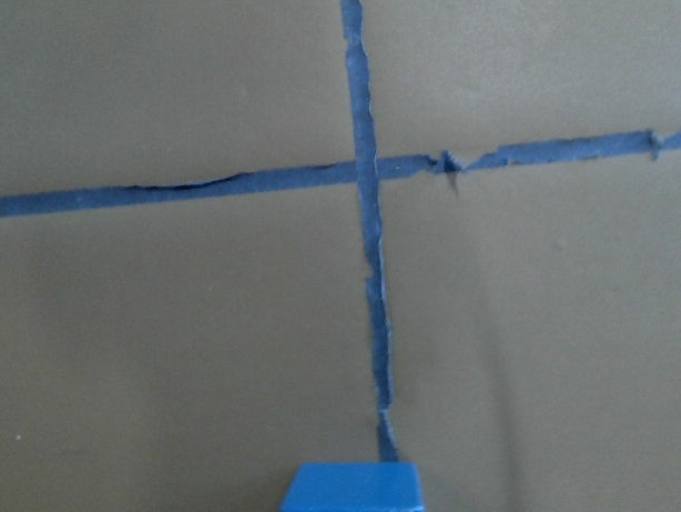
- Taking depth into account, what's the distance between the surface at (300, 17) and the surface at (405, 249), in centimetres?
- 12.1cm
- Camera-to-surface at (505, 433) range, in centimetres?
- 22.2cm
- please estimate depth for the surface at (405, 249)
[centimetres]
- 23.0cm
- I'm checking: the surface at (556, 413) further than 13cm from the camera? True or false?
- true
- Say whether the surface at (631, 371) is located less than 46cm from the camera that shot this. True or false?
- true
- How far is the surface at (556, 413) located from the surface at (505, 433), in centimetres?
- 2.3cm
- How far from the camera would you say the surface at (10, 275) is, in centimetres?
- 24.1cm
